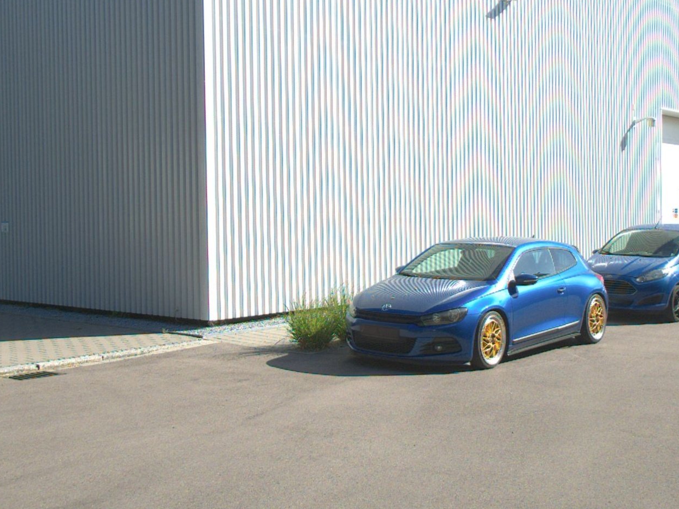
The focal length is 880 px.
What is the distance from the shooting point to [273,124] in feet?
45.6

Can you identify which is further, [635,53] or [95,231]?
[635,53]

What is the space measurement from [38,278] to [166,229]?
4038 mm

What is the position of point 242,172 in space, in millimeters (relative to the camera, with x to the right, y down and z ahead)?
(-1472, -1196, 13403)

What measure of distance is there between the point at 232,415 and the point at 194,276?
610 cm

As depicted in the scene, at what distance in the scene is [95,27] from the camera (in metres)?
14.8

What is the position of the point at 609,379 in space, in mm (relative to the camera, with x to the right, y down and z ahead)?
(2791, 1239, 9154)

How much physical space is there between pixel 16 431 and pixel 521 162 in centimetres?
1438

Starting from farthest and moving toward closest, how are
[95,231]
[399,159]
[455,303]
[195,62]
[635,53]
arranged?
[635,53] > [399,159] > [95,231] > [195,62] > [455,303]

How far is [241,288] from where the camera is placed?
13.4 m

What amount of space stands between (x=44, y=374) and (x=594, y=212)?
1538 centimetres

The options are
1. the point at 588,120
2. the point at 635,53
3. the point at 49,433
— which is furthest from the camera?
the point at 635,53

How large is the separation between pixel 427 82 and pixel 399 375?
344 inches

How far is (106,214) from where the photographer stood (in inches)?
583

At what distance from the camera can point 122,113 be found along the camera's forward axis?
1435 centimetres

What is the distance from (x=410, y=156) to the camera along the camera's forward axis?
54.0 ft

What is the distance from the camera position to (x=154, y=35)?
13.8 meters

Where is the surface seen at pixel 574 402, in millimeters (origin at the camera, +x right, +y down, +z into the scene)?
(2113, 1272, 7958)

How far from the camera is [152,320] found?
1420 centimetres

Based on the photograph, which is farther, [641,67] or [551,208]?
[641,67]

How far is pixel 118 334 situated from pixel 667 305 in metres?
8.36

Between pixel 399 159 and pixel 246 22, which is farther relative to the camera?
pixel 399 159

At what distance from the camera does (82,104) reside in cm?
1516
